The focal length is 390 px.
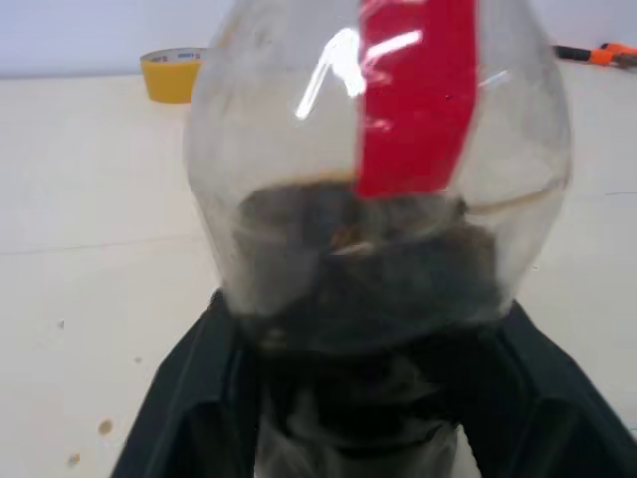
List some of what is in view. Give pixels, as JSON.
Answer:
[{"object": "bottle", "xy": [383, 189]}]

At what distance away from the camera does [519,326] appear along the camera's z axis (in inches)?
3.09

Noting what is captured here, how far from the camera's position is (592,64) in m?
0.605

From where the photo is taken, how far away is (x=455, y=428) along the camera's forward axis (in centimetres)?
9.1

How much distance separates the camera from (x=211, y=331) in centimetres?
7.1

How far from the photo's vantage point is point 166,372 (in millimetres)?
67

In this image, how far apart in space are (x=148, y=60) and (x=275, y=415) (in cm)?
45.1

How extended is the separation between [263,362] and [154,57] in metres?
0.466

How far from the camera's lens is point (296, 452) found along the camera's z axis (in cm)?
7.8

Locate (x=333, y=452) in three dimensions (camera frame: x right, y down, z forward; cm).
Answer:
(0.3, 4.1, 7.5)

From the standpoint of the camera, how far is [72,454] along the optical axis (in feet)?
0.388

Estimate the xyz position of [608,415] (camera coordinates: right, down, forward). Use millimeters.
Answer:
(51, 31, 69)

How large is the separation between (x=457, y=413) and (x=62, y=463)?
0.115 m

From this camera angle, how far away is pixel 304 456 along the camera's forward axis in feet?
0.254
